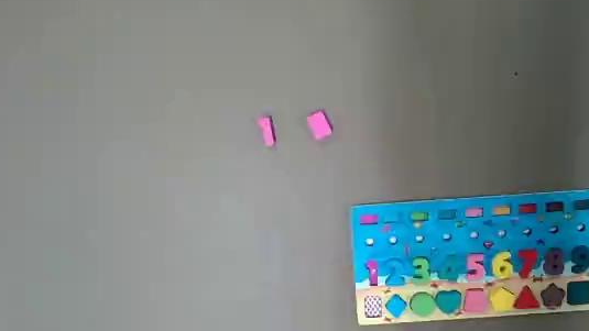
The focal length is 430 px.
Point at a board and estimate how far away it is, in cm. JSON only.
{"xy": [512, 255], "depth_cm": 60.6}
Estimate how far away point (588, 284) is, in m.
0.613
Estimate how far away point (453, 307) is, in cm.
62.2
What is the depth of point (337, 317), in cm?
63.1
